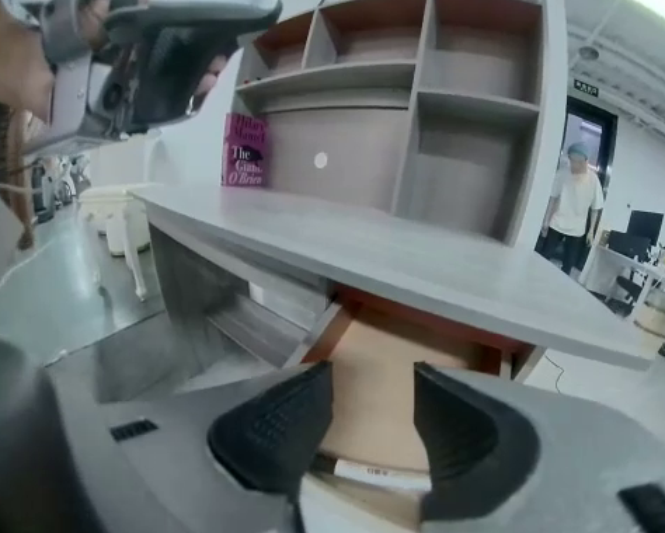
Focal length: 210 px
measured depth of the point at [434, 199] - 485 mm.
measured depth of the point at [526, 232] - 371 mm.
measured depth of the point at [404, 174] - 408 mm.
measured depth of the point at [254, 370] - 837 mm.
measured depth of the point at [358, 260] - 166 mm.
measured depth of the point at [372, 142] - 525 mm.
